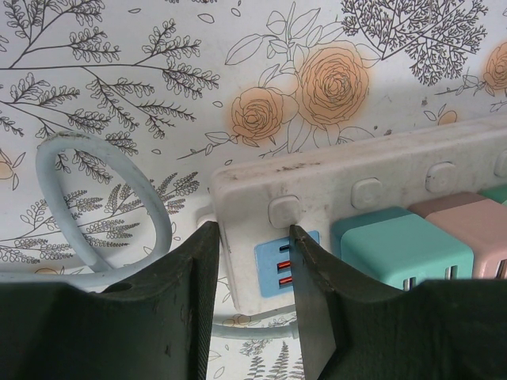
Is the teal charger at (x=390, y=245) in the direction the gripper goes when it moves left in the camera image?
no
To get the teal charger at (x=390, y=245) centred in the shot as soon as possible, should the camera turn right or left?
right
